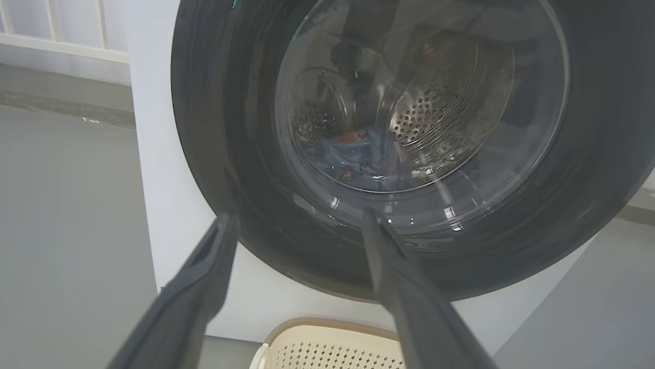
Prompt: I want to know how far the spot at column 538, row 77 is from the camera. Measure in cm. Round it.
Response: 31 centimetres

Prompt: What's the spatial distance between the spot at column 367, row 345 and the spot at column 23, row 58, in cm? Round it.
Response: 139 centimetres

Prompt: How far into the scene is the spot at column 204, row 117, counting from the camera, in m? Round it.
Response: 0.28 metres

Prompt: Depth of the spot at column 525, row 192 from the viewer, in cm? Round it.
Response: 35 centimetres

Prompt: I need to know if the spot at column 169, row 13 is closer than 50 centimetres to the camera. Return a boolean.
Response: true

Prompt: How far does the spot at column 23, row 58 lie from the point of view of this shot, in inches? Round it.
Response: 38 inches

